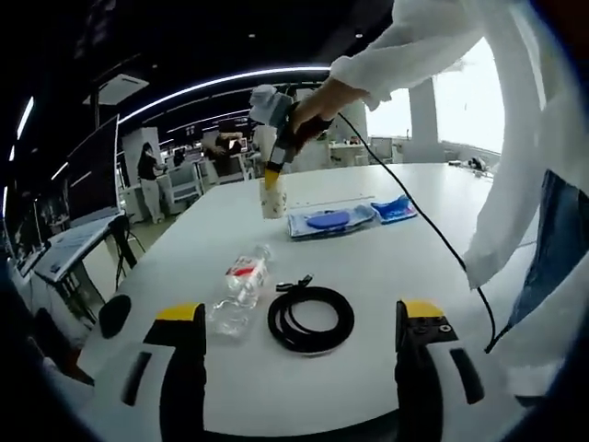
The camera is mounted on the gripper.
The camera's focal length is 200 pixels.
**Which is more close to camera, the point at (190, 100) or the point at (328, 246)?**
The point at (328, 246).

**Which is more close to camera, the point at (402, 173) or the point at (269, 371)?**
The point at (269, 371).

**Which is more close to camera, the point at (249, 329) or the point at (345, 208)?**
The point at (249, 329).

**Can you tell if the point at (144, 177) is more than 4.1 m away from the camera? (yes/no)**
No.

